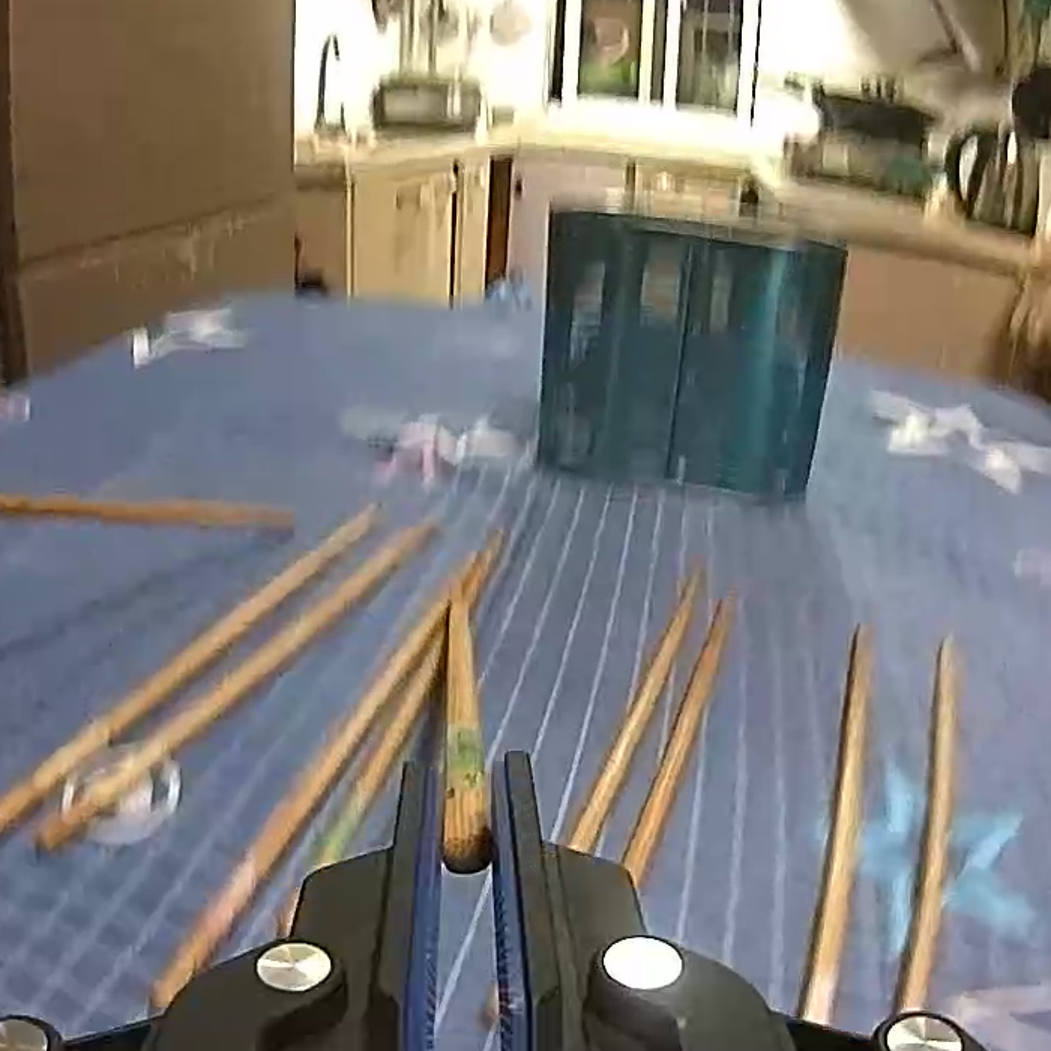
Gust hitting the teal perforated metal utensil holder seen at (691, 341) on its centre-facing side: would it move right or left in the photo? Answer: right
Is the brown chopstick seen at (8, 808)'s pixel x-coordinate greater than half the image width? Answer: no
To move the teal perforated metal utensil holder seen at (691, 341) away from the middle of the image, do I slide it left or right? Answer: right
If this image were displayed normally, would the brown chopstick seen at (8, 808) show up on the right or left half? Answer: left
